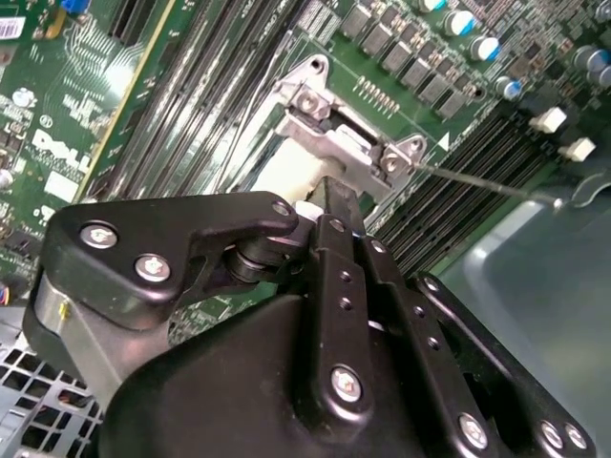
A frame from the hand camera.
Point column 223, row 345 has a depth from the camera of 7 centimeters.
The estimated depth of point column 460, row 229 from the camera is 19 centimeters.
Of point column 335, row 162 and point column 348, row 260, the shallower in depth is point column 348, row 260.
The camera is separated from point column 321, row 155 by 17 centimeters.
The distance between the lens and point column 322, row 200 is 15 centimeters.
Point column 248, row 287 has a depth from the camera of 11 centimeters.
